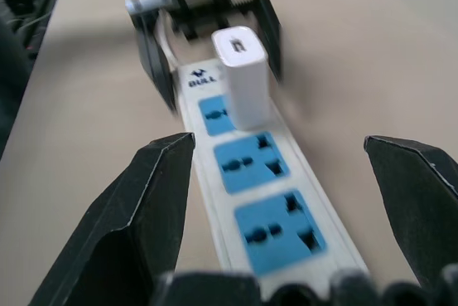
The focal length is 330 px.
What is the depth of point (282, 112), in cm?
24.5
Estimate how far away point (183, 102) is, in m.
0.210
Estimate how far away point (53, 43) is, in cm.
33.9
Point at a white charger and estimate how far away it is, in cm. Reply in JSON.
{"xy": [242, 54], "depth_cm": 16.8}
